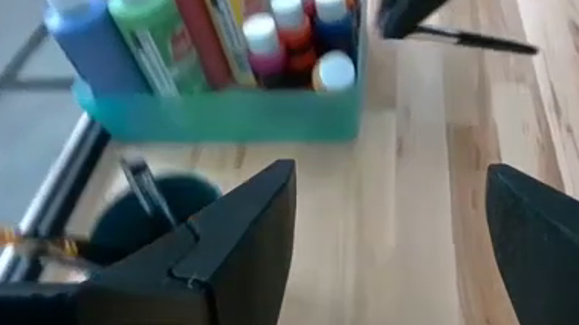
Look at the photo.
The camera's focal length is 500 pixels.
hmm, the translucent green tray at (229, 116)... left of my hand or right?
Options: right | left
left
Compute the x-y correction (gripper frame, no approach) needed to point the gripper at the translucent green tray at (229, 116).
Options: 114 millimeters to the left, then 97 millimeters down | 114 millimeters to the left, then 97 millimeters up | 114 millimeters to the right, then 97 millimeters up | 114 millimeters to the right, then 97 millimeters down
114 millimeters to the left, then 97 millimeters down
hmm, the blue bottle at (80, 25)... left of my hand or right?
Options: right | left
left
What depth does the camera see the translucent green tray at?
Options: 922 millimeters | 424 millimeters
424 millimeters
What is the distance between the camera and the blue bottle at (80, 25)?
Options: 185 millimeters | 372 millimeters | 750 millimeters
372 millimeters
